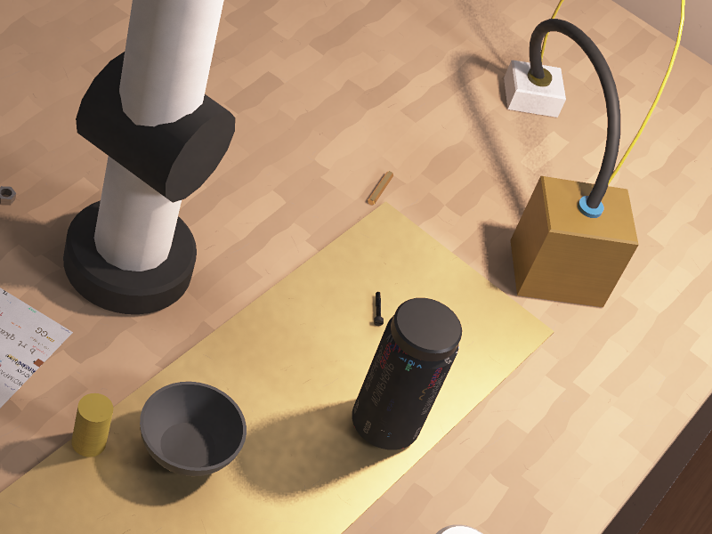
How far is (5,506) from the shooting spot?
4.105 ft

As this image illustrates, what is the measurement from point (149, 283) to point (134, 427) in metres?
0.14

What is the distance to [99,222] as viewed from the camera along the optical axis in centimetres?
138.7

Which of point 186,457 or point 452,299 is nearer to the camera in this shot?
point 186,457

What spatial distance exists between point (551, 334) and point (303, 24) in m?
0.47

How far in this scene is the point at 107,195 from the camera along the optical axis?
134.9 cm

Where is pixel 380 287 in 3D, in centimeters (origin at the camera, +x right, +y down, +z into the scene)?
(2.4, 1.9, 150.1)

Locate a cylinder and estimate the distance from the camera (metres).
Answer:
(92,424), 1.265 metres

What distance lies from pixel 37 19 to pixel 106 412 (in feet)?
1.77

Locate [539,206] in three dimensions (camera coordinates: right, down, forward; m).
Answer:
(0.178, -0.059, 1.506)

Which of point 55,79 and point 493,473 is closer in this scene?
point 493,473

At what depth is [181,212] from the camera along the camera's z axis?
4.941ft

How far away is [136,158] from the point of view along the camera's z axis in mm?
1275

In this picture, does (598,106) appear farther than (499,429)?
Yes

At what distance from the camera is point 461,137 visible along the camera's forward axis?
167.3 centimetres

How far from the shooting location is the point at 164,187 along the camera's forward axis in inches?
50.20

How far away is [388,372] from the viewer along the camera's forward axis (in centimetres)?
130.3

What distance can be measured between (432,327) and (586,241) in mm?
258
